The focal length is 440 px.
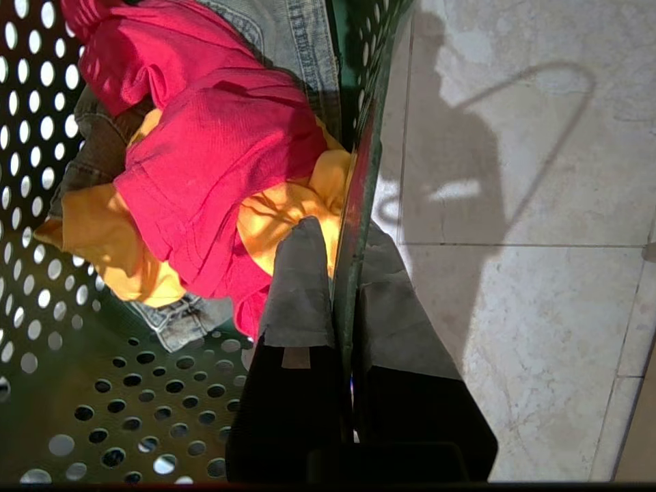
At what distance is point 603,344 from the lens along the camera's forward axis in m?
0.66

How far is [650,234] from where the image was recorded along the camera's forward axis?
0.61 meters

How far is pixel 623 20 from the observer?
1.735ft

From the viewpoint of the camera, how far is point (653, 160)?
577 millimetres

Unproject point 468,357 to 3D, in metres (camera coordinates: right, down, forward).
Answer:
(0.202, 0.162, 0.659)

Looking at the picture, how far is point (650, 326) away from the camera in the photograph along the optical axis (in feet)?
2.12

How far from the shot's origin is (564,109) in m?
0.56

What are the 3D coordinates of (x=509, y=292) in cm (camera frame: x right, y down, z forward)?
(24.9, 6.4, 63.0)

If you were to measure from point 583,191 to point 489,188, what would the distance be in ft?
0.39

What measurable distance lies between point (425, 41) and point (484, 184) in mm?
193

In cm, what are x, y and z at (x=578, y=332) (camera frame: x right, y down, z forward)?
(35.3, 12.3, 65.0)

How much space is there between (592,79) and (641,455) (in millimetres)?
546

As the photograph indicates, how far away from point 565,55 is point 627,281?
31.4 cm

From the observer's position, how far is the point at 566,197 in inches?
23.25

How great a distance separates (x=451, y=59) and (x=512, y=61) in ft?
0.24

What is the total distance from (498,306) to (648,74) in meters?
0.33

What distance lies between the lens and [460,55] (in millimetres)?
536

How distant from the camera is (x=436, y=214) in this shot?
595 millimetres
